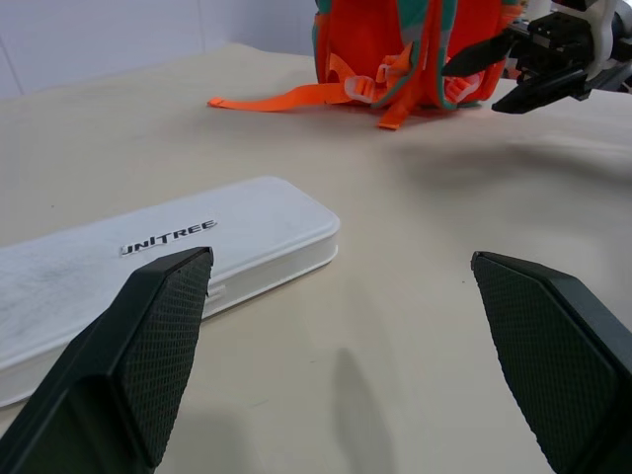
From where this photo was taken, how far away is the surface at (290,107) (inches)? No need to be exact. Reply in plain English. The range from the camera to the surface at (290,107) is 19 inches.
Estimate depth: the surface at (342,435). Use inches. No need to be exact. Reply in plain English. In camera coordinates, the surface at (342,435) has a depth of 6 inches.
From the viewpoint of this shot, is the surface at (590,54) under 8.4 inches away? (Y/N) N
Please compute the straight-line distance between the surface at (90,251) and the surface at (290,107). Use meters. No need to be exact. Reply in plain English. The actual distance between the surface at (90,251) and the surface at (290,107) is close to 0.33 meters.
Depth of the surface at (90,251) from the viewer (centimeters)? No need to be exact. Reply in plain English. Along the camera's viewing axis, the surface at (90,251) is 20 centimeters out.
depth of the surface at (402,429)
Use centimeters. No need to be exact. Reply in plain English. Measured from the camera, the surface at (402,429) is 15 centimeters away.
